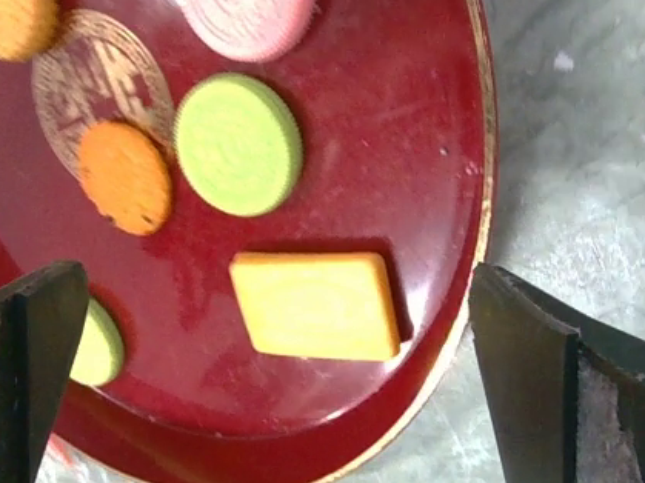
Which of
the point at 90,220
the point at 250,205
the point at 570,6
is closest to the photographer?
the point at 570,6

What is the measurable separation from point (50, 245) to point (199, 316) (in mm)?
83

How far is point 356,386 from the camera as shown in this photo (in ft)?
0.76

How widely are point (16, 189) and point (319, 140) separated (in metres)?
0.16

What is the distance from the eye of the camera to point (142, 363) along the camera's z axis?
0.943 feet

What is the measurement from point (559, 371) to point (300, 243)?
0.13 m

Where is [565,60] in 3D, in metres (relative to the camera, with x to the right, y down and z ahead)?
(0.060, -0.044, 0.162)

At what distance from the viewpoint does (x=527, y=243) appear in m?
0.19

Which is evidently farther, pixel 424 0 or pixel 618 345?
pixel 424 0

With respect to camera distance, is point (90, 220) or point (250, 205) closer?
point (250, 205)

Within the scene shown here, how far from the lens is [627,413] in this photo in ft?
0.26

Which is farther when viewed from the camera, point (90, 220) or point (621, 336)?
point (90, 220)

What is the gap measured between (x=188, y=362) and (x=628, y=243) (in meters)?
0.17

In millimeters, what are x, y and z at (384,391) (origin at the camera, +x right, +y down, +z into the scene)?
(20, 49, 223)

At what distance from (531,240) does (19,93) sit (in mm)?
204

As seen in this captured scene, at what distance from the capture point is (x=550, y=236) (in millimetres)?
182

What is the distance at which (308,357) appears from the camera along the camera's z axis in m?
0.24

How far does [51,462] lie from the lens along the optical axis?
368 mm

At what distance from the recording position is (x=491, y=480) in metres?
0.22

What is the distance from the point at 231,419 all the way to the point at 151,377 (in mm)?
42

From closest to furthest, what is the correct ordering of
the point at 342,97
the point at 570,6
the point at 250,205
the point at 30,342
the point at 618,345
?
the point at 618,345 → the point at 30,342 → the point at 570,6 → the point at 342,97 → the point at 250,205

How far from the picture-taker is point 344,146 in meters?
0.20

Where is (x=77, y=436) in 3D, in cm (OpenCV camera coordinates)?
(-10.8, 8.5, 29.7)
